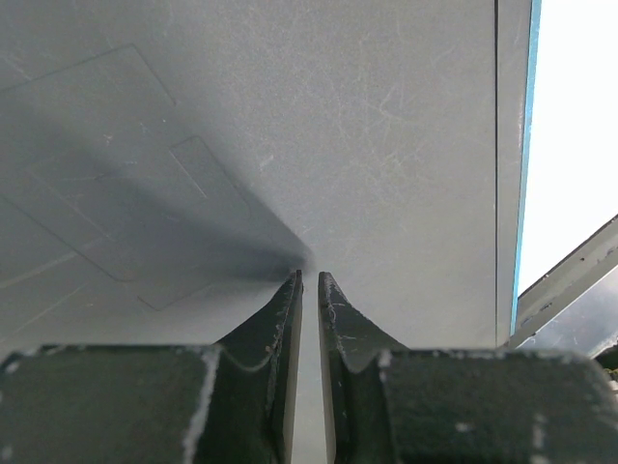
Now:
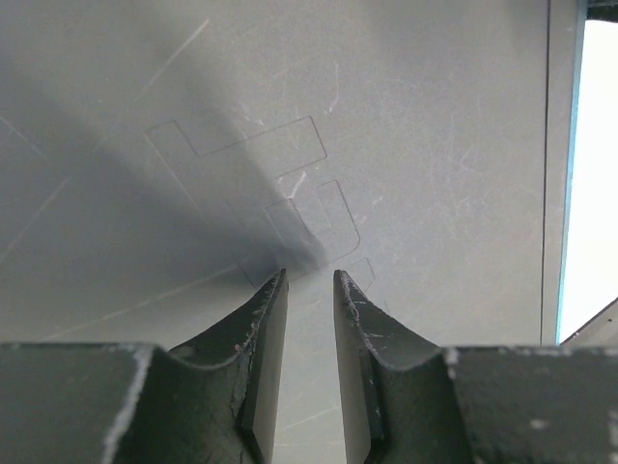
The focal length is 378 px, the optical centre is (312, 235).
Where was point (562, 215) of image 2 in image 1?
[519, 168]
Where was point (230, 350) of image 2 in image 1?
on the gripper
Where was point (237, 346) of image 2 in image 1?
on the gripper
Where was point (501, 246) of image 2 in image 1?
[444, 208]
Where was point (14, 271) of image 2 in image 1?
out of view
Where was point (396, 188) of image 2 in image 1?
[292, 144]
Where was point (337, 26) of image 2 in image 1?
out of view
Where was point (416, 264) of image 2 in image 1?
[335, 235]
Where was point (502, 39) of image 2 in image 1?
out of view
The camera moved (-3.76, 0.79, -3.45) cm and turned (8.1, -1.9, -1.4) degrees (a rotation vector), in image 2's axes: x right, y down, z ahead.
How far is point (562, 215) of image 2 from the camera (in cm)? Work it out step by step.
Match in image 1: (519, 168)
Lens distortion: small
Without the rotation = (519, 168) rotated by (-8.1, 1.9, 1.4) degrees = (533, 227)
Shift in x = 533 − 562 = -29 px
Pixels from centre = 533 − 312 = 221 px
Depth = (focal length × move right − pixels from centre × move ahead) ÷ shift = (378 × (-3.76) − 221 × (-3.45)) ÷ (-29) = (-1421.28 − (-762.45)) ÷ (-29) = -658.83 ÷ (-29) = 22.7 cm
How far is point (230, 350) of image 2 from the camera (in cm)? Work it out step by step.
Match in image 1: it moves with the camera, so can't triangulate
Estimated depth ≈ 7.5 cm
